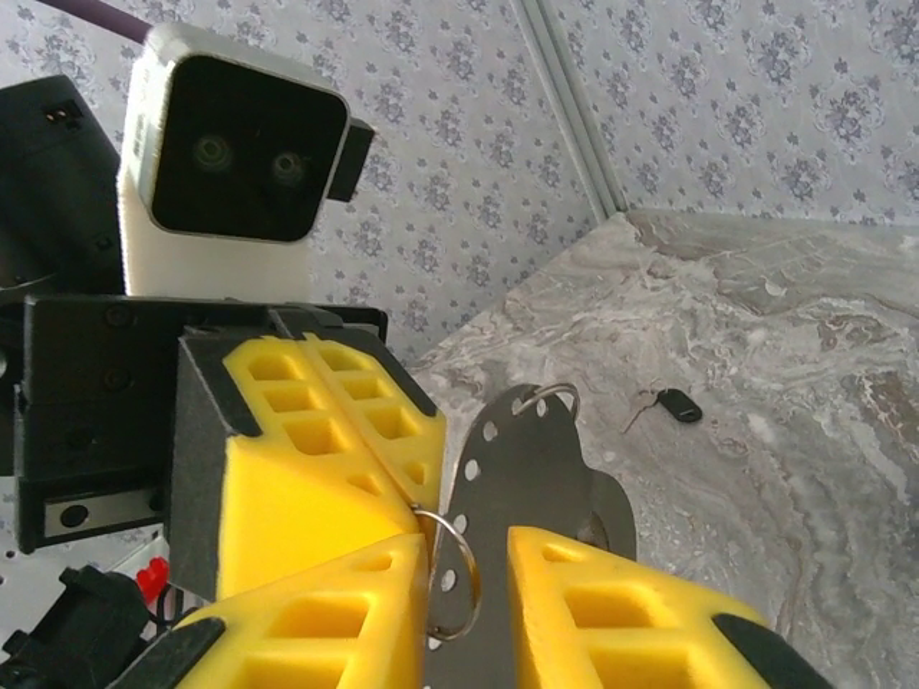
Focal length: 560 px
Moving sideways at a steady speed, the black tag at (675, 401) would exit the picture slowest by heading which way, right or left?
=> Left.
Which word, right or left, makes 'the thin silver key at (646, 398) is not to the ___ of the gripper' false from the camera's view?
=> Right.
